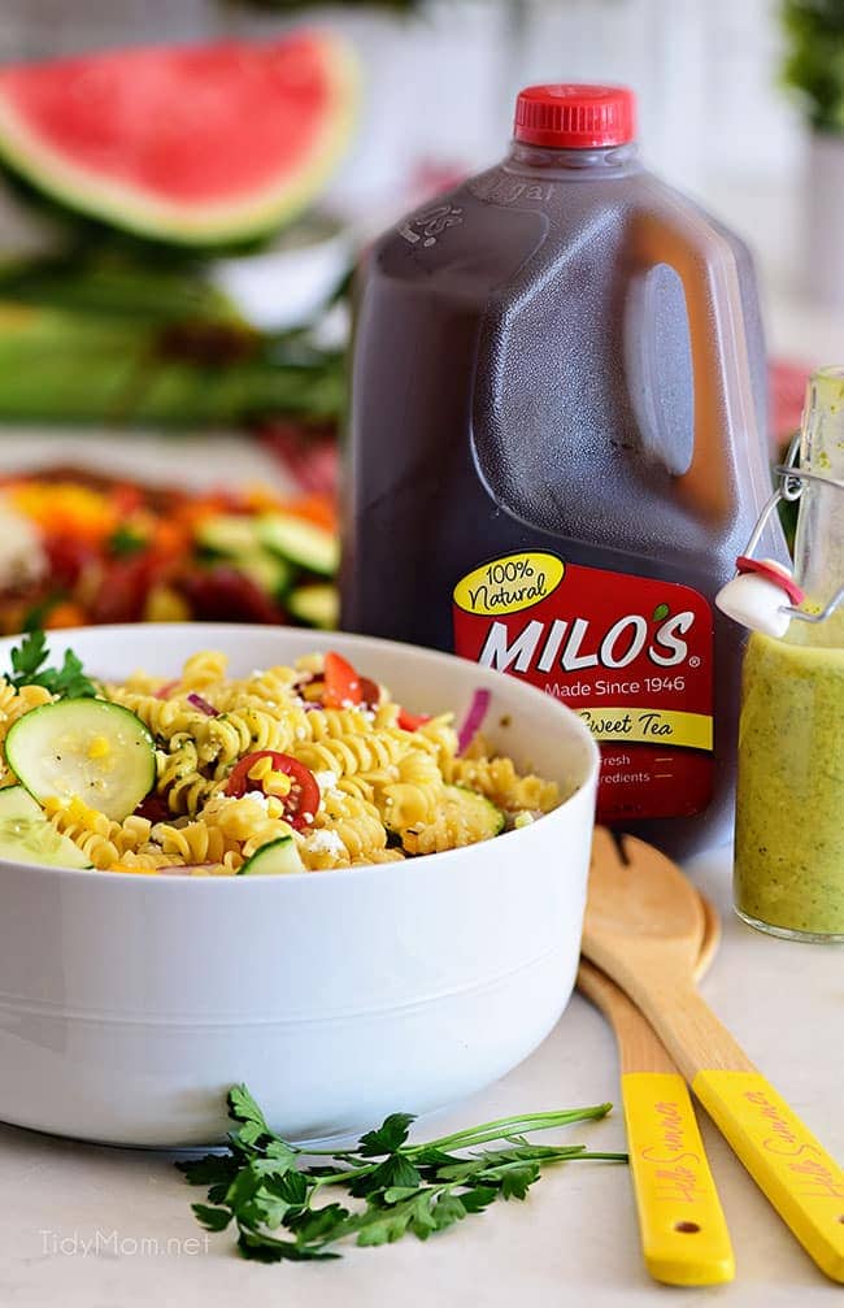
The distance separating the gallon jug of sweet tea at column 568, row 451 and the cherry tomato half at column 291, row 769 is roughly 17.0 cm.
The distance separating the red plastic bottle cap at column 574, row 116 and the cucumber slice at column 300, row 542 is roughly 43.5 cm.
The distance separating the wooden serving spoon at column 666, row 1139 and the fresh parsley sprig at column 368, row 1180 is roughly 8.8 cm.
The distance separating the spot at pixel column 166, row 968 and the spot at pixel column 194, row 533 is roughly 61.1 cm.
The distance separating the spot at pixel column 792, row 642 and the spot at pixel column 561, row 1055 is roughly 15.2 cm.
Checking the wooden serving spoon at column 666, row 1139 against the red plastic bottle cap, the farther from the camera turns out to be the red plastic bottle cap.
